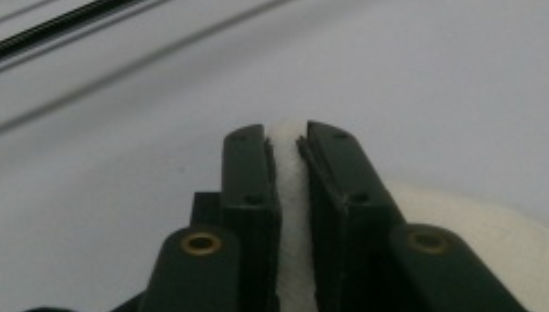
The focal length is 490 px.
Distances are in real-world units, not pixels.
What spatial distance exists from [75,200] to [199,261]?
7.4cm

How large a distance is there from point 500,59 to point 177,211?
11.2 cm

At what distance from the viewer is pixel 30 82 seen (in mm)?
140

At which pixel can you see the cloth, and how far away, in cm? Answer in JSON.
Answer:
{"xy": [545, 263], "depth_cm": 11.1}

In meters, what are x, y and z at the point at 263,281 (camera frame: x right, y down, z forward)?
(-0.002, 0.019, 0.077)

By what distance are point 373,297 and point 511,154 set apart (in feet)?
0.293

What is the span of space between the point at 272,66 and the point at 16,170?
0.079m

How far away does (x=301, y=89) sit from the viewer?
0.148 meters

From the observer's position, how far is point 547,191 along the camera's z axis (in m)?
0.141

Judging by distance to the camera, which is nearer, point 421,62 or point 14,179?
point 14,179

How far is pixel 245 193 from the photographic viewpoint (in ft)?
0.261

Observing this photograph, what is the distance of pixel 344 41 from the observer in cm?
15.8

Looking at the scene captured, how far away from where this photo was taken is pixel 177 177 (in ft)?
0.432

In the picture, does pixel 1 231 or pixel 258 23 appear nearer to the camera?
pixel 1 231

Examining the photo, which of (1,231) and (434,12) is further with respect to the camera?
(434,12)

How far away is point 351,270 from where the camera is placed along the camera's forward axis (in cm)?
7.5

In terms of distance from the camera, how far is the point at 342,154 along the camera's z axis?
91mm

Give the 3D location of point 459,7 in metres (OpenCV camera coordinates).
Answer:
(0.062, -0.050, 0.169)
